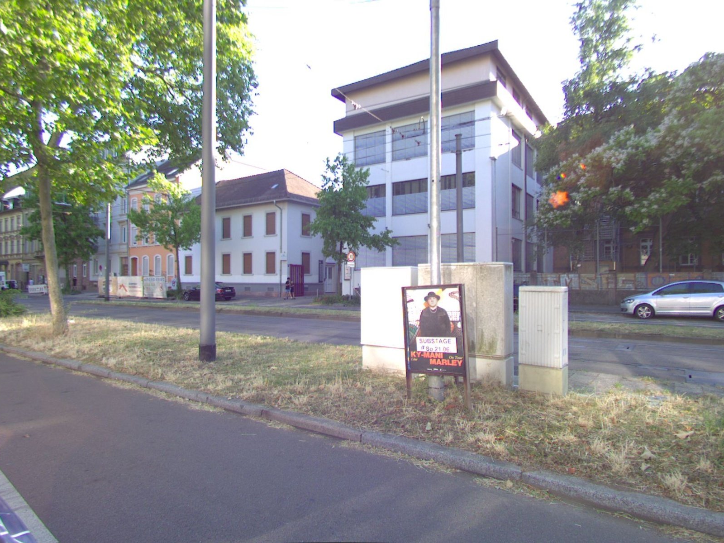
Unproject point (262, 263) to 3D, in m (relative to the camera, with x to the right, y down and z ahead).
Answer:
(-8.55, -0.66, 38.16)

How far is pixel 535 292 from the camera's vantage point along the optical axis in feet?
16.9

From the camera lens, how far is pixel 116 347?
8137 mm

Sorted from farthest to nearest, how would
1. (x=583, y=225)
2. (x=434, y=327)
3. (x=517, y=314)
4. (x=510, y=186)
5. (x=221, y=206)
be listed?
(x=221, y=206)
(x=510, y=186)
(x=583, y=225)
(x=517, y=314)
(x=434, y=327)

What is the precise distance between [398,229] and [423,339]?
2529 cm

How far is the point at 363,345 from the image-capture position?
10.8 m

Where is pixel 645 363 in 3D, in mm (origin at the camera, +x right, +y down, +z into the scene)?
(5203, 1638, 8557)

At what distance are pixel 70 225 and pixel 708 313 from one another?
185ft

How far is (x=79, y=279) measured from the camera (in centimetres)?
5592

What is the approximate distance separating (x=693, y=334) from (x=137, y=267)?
49.7 m

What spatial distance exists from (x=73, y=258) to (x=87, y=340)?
47.2m

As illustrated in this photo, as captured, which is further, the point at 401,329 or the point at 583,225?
the point at 583,225

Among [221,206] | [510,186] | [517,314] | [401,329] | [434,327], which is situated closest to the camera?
[434,327]

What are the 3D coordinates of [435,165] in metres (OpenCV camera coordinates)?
(0.74, -1.05, 4.66)

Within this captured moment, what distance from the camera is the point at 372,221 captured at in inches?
1085

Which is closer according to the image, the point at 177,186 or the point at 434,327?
the point at 434,327

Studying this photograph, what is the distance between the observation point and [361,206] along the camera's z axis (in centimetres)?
2864

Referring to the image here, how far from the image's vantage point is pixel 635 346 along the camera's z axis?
35.5 feet

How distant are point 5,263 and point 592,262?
271ft

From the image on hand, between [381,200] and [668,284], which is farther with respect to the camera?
[381,200]

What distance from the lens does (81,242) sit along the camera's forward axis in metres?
46.7

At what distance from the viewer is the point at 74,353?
7.82 metres

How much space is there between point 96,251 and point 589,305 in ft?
162
